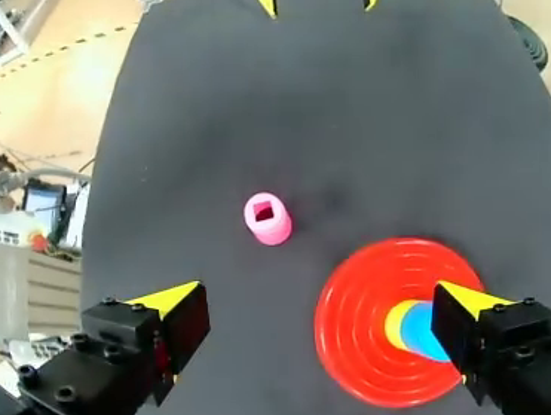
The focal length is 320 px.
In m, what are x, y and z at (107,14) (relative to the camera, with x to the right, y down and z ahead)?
(-1.381, -1.409, 1.839)

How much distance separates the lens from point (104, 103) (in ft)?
5.012

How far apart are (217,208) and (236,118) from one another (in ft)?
0.378

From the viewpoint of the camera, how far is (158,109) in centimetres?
39.8

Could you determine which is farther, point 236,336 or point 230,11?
point 230,11

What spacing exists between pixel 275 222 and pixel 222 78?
0.777 feet

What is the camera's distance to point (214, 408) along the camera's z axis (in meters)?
0.276

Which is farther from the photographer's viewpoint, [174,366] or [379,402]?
[379,402]

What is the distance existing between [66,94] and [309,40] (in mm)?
1965

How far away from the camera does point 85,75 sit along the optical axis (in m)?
1.648

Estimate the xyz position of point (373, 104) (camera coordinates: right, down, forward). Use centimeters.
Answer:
(11.6, -12.3, 35.0)

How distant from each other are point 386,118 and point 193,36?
1.069 feet

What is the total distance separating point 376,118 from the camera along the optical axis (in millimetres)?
345

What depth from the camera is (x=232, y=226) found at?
0.332 metres

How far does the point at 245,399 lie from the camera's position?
27.5cm

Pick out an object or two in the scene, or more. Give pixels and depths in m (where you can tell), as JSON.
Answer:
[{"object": "blue cylinder", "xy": [428, 332]}, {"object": "yellow cylinder", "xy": [394, 323], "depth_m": 0.239}, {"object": "black table", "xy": [320, 113], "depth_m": 0.357}]

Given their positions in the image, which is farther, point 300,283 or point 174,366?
point 300,283

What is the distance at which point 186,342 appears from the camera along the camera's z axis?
0.314 ft
